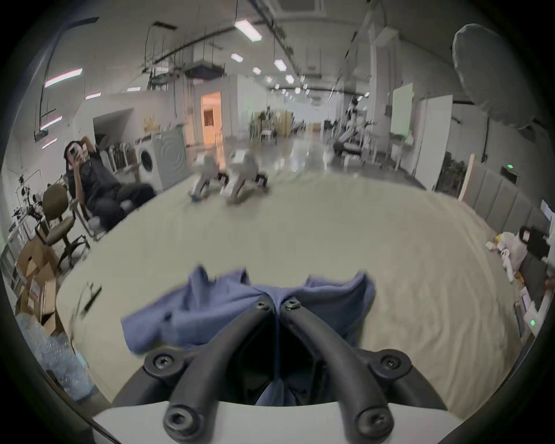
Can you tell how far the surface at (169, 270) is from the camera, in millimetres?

296 millimetres

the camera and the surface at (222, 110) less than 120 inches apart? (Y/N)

N

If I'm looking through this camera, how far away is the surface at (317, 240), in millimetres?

394 millimetres

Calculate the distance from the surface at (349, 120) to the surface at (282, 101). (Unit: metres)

3.959 metres

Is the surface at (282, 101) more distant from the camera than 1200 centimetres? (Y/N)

N

